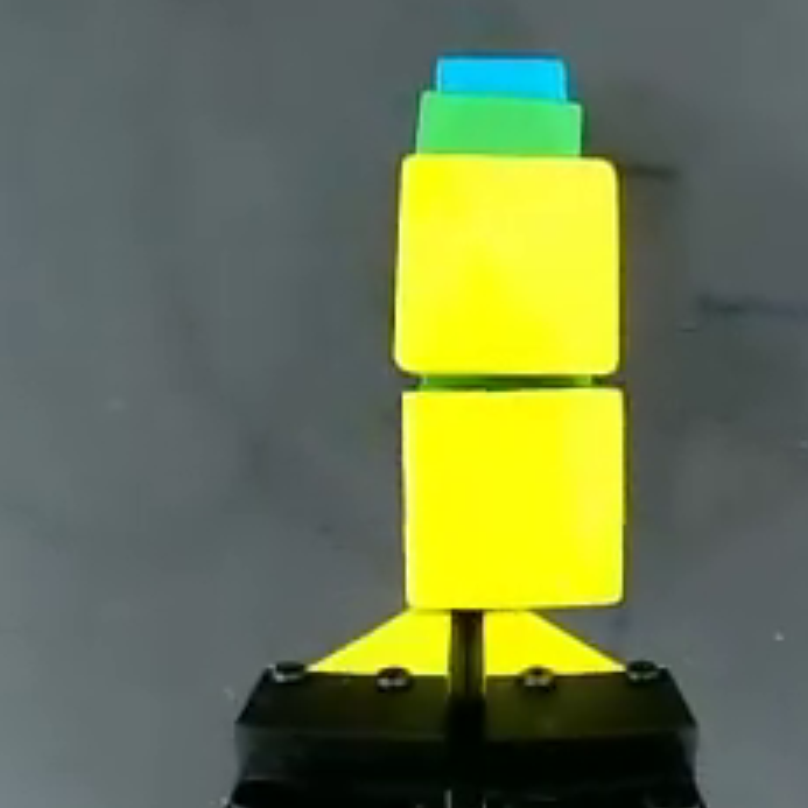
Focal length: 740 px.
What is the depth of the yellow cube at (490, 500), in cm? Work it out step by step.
Real size: about 2.7 cm
Edge pixels: (407, 500), (624, 500)
Size in the image = 624 - 407 = 217 px
Distance = focal length * real size / size in the image = 740 * 2.7 / 217 = 9.2 cm
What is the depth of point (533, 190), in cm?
9.9
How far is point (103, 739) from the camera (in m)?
0.171
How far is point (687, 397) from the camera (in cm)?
18.8
